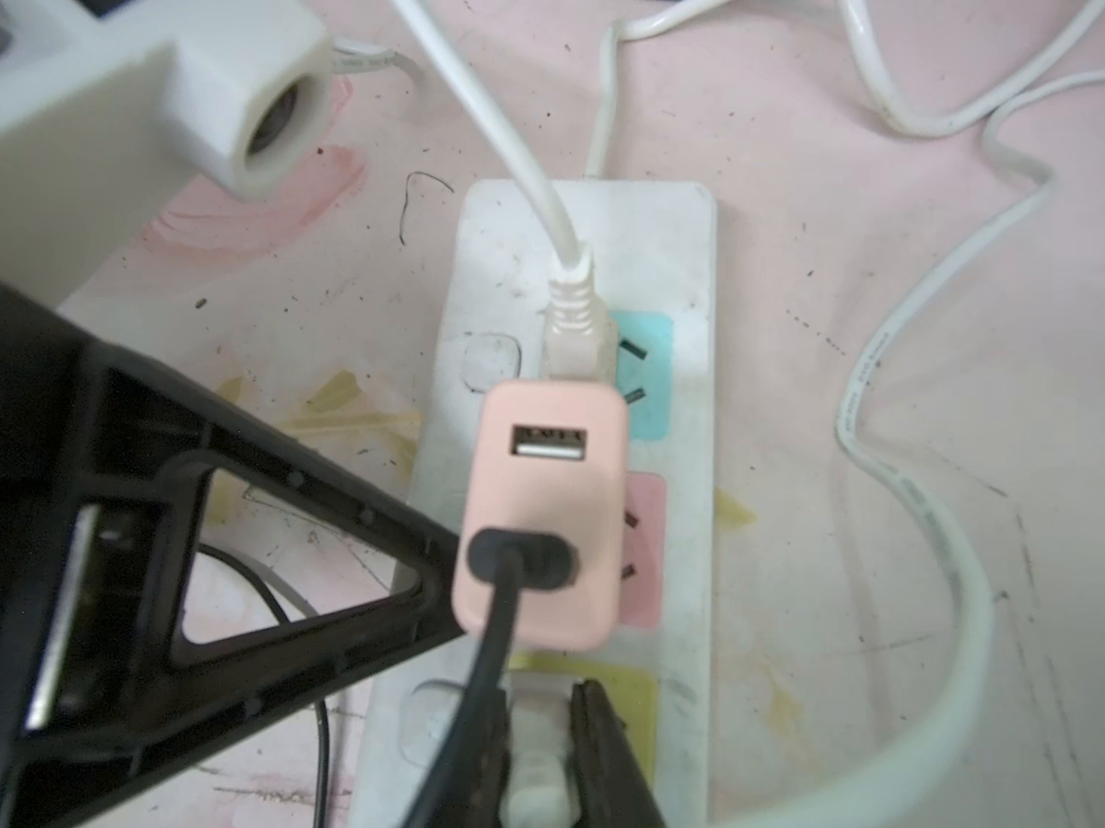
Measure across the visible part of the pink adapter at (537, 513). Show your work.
Actual size: about 2.6 cm
Edges: (465, 508), (623, 519)
Size in pixels = sqrt((623 - 465)^2 + (519 - 508)^2) = 158 px
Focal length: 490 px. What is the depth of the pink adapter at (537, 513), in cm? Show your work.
Depth = focal length * actual size / size in pixels = 490 * 2.6 / 158 = 8.1 cm
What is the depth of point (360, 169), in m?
0.202
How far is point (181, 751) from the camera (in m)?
0.076
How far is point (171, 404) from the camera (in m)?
0.078
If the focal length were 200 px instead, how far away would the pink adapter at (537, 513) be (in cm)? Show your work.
Depth = focal length * actual size / size in pixels = 200 * 2.6 / 158 = 3.3 cm
